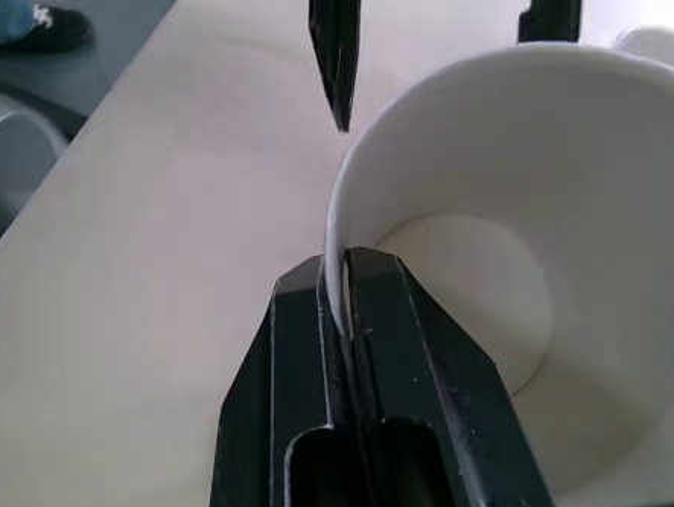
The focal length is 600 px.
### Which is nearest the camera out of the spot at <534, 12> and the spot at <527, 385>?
The spot at <527, 385> is closer.

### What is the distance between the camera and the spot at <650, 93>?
Roughly 9.1 cm.

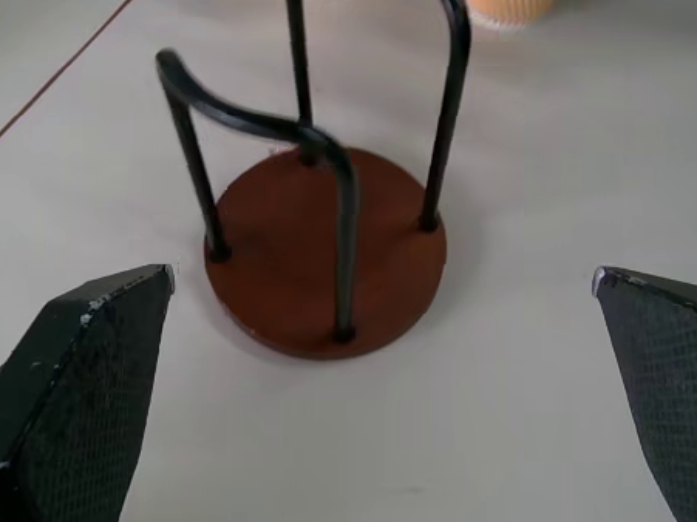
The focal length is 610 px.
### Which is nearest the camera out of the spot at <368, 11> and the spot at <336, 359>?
The spot at <336, 359> is closer.

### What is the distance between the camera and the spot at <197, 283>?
Roughly 25.1 cm.

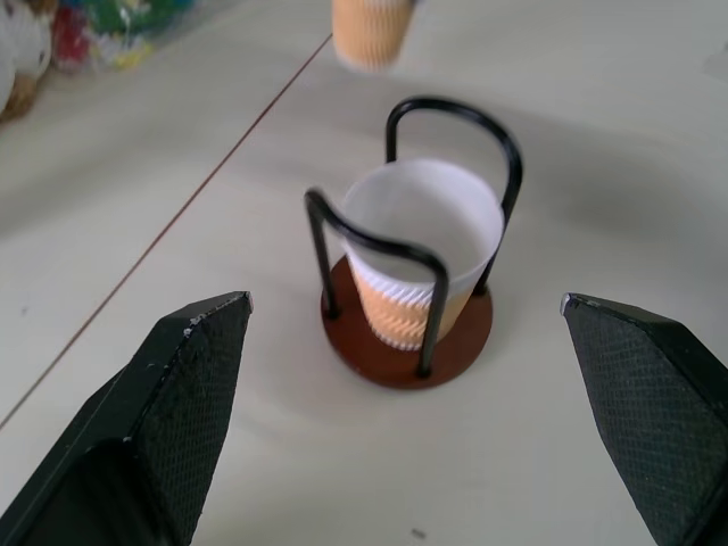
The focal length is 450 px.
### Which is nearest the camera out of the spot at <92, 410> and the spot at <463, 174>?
The spot at <92, 410> is closer.

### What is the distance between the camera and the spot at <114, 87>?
Roughly 38.9 cm.

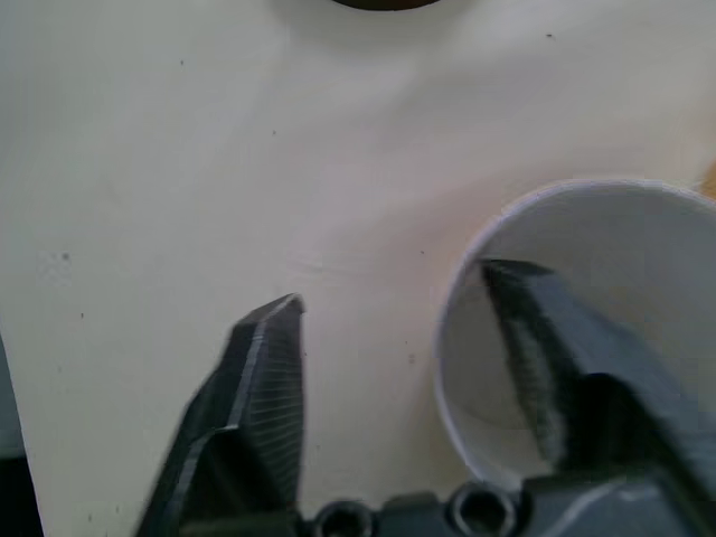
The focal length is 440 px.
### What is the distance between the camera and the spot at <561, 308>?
Roughly 7.2 cm.

